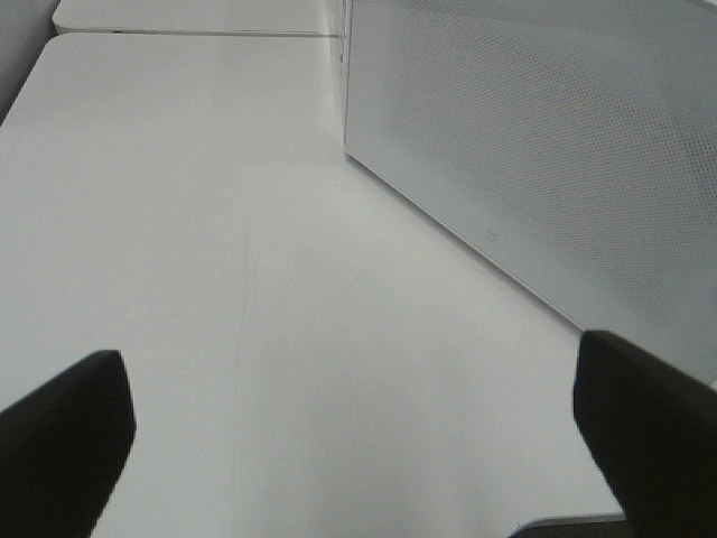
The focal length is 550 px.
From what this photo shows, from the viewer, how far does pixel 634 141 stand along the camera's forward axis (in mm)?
318

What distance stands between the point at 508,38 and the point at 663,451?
30.8cm

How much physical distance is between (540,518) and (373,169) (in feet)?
1.054

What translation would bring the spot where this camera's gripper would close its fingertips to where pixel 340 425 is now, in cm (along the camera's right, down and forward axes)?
(-1.1, 9.1, 25.7)

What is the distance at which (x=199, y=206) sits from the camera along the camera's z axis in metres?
0.508

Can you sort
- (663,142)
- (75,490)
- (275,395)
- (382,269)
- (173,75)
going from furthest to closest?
(173,75), (382,269), (275,395), (663,142), (75,490)

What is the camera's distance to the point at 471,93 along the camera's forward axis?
1.291 feet

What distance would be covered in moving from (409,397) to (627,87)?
24.1cm

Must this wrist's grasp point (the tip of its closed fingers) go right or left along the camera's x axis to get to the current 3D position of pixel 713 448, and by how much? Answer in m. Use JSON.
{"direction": "right", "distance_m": 0.051}

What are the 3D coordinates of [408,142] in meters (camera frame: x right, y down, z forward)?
(0.044, -0.087, 0.474)

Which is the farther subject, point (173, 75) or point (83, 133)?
point (173, 75)

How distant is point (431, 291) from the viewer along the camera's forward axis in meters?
0.455

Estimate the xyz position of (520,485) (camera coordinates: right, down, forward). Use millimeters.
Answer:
(105, 155, 357)

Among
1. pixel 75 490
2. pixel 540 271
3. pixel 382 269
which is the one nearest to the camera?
pixel 75 490

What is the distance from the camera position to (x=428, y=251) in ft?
1.589

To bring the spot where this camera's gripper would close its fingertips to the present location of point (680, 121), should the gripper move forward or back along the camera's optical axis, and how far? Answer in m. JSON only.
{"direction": "forward", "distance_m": 0.172}

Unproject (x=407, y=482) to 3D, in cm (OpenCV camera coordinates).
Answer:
(3.2, 15.2, 35.5)

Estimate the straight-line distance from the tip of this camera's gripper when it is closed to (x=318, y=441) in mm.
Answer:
270

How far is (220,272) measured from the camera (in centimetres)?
45.9

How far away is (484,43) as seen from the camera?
1.197ft

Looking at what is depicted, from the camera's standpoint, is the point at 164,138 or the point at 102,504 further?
the point at 164,138

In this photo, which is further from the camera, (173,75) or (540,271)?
(173,75)

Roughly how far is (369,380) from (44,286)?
0.881 ft

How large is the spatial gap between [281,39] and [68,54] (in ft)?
0.830

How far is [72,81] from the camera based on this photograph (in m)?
0.628

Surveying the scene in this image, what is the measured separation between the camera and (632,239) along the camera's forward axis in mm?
348

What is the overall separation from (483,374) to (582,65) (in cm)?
22.0
